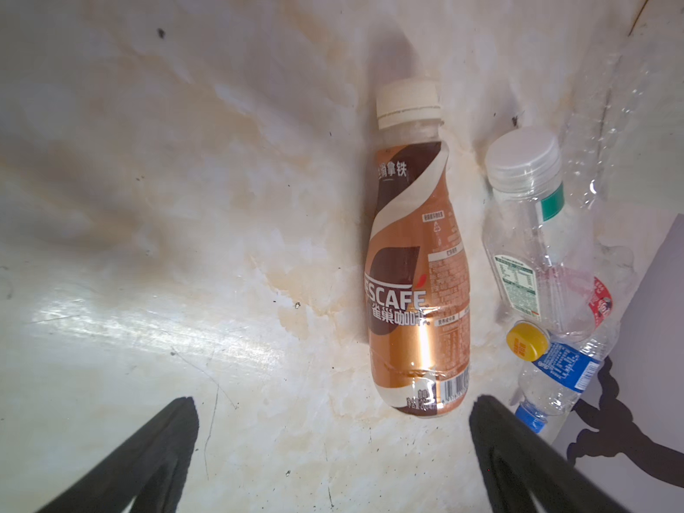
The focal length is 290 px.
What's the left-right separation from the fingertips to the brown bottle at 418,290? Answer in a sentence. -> The horizontal offset in the image from the tool tip to the brown bottle at 418,290 is 1.8 inches to the right.
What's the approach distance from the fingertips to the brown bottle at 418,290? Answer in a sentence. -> The approach-axis offset between the TCP and the brown bottle at 418,290 is 2.5 inches.
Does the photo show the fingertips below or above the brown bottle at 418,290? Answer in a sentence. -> The fingertips appear below the brown bottle at 418,290 in the photo.
